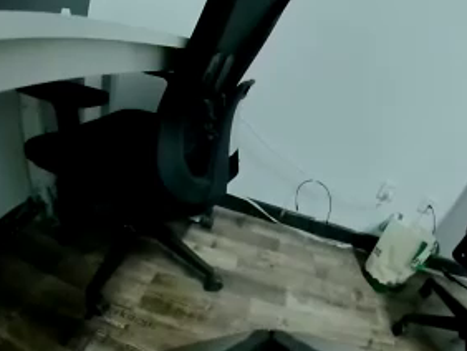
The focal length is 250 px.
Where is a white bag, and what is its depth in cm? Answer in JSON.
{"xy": [404, 250], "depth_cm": 99.9}
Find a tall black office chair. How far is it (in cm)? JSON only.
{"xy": [221, 101], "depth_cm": 59.4}
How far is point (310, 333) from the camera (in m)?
0.82
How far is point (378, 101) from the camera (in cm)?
96.2
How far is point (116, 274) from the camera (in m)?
0.79
